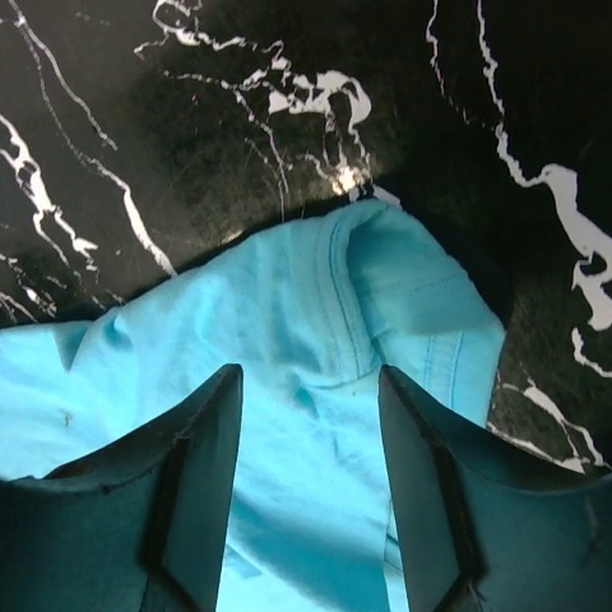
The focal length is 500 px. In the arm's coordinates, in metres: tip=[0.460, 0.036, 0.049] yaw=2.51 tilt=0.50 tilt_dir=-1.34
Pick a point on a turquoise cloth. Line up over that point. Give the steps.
Turquoise cloth: at (328, 298)
Going straight down, the gripper lands at: (328, 347)
Error right in the picture: about 0.000 m
Error up in the picture: about 0.017 m
Picture right, in the arm's axes = (cos(yaw), sin(yaw)) = (cos(2.51), sin(2.51)) = (-0.807, 0.590)
Picture up, in the arm's axes = (-sin(yaw), cos(yaw)) = (-0.590, -0.807)
Move = error right * picture right + error up * picture up = 0.000 * (-0.807, 0.590) + 0.017 * (-0.590, -0.807) = (-0.010, -0.014) m
New position = tip + move = (0.460, 0.036) + (-0.010, -0.014) = (0.450, 0.022) m
Distance to move = sqrt((-0.010)^2 + (-0.014)^2) = 0.017 m
Lined up to begin with (within 0.02 m)? 0.017 < 0.02, so yes
